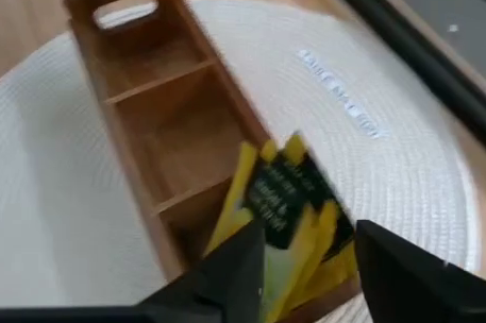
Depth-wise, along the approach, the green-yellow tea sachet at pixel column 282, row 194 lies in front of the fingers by 4.2cm.
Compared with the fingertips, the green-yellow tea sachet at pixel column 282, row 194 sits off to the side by 1.1cm left.
